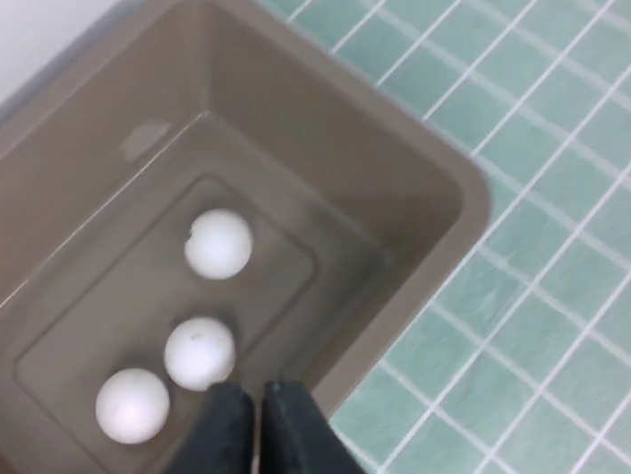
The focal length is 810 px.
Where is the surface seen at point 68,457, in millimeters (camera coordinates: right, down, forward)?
(-137, 123, 440)

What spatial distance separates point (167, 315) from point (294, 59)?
0.166m

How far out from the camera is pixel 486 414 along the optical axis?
46.7 centimetres

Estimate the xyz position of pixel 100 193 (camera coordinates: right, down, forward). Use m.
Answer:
(-0.132, -0.027, 0.488)

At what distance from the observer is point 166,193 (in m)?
0.506

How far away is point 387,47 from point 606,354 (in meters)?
0.241

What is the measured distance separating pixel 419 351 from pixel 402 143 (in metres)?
0.127

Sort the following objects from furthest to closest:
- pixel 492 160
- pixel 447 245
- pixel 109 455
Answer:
pixel 492 160 → pixel 109 455 → pixel 447 245

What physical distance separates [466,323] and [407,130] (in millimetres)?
128

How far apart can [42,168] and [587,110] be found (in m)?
0.347

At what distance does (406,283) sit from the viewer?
15.00 inches

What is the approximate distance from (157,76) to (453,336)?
0.231 m

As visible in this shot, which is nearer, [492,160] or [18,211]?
[18,211]

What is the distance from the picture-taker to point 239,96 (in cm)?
50.0

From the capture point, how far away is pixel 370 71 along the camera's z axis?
55.1 centimetres

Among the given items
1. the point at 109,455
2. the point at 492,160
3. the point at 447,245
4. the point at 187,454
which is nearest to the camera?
the point at 187,454

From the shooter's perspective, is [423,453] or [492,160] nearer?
[423,453]

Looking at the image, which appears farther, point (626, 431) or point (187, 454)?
point (626, 431)

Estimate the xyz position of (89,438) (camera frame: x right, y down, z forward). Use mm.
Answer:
(-127, 114, 445)

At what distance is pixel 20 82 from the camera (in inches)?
17.33

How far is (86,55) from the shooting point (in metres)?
0.429

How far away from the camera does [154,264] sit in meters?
0.486

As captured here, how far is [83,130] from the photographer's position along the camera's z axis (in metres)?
0.438
